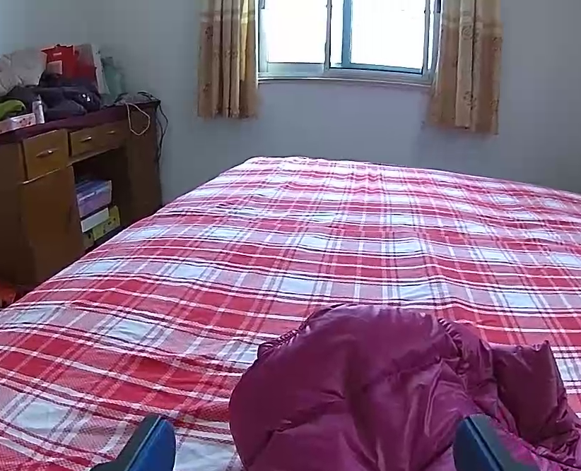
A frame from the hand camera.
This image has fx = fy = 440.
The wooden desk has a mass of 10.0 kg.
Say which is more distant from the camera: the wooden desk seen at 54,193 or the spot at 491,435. the wooden desk seen at 54,193
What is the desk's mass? 10.0 kg
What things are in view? A bed, a puffy garment, a wooden desk with items on it, a window and curtains are in view.
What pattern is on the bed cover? Plaid
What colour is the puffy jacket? The puffy jacket is purple.
